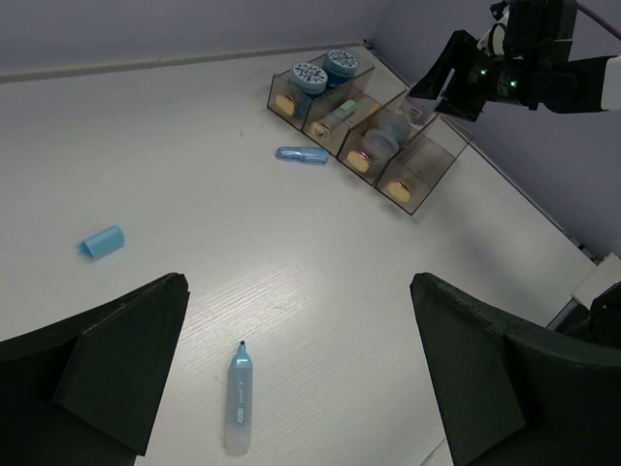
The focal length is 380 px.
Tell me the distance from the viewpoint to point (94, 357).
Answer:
8.9 cm
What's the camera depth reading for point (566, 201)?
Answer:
74.2 cm
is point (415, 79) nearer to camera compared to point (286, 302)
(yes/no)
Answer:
No
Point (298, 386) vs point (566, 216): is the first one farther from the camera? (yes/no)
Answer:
No
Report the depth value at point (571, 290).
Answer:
62.5 cm
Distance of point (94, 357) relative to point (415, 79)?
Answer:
95.9 cm
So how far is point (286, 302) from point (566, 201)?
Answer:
62.2 cm
